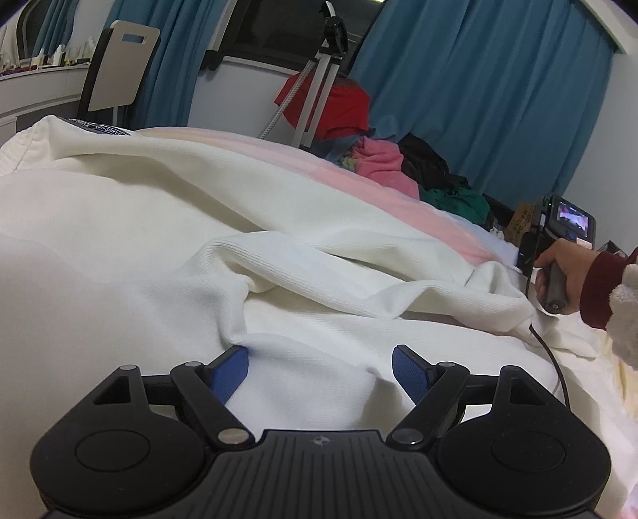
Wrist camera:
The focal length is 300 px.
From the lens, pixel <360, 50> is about 122 centimeters away.
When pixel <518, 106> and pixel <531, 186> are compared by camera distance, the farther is pixel <531, 186>.
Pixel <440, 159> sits 134 centimeters from the camera.
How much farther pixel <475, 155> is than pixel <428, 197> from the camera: 30 centimeters.
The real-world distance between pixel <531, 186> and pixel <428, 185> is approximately 97 centimeters.
